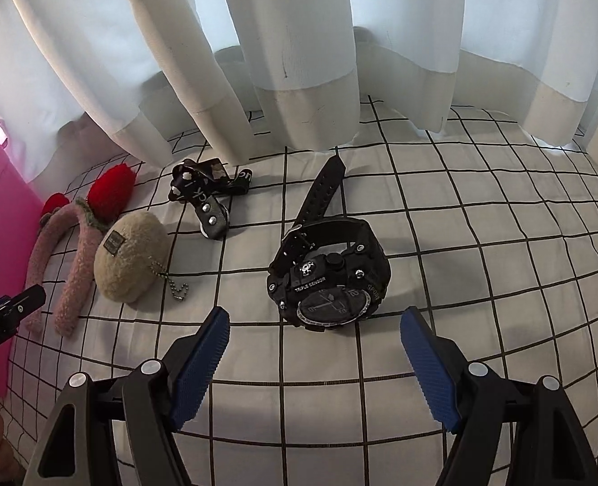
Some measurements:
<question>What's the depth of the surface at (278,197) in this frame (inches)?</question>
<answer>roughly 8.9 inches</answer>
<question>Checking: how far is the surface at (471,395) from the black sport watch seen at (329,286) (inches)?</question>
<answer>roughly 3.1 inches</answer>
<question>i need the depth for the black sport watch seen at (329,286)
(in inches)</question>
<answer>roughly 5.0 inches</answer>
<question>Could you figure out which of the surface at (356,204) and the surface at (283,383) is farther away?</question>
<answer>the surface at (356,204)</answer>
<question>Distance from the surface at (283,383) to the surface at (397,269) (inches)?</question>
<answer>roughly 4.1 inches</answer>
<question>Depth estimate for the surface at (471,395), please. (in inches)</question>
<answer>roughly 2.3 inches</answer>
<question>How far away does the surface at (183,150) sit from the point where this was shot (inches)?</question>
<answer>roughly 11.5 inches</answer>
